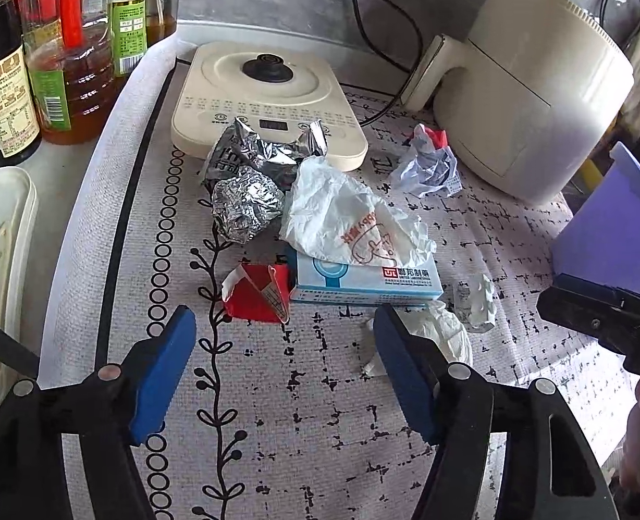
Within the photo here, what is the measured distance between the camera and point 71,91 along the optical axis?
16.7 cm

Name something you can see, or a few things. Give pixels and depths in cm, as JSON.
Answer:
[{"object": "red scrap", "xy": [254, 294], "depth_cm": 17.6}]

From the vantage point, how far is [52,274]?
151 millimetres

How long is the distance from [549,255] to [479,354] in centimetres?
21.1

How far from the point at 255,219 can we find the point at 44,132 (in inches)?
8.63

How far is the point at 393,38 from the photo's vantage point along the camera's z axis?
37.0 centimetres

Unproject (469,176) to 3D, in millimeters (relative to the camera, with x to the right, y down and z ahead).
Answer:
(188, -98, 356)

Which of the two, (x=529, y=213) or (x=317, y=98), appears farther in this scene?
(x=529, y=213)

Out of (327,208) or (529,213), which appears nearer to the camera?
(327,208)

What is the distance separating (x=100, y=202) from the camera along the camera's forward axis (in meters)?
0.174

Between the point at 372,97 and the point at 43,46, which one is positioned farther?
the point at 372,97

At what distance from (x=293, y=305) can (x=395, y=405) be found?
9.0 centimetres

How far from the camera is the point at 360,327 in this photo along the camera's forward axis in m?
0.202

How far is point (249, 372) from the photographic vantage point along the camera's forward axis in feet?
0.543

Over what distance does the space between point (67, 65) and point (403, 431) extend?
1.126ft

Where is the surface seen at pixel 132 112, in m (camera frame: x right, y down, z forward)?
(-0.160, -0.126, 0.221)

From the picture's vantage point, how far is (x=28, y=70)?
137mm

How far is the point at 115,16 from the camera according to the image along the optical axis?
18.3cm
